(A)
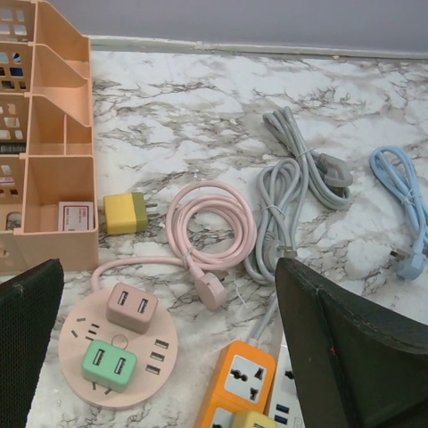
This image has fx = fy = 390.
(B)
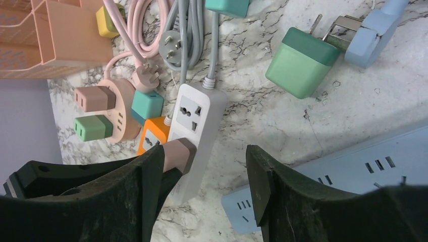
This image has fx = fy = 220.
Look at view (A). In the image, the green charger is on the left.
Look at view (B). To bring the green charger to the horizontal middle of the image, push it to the left.
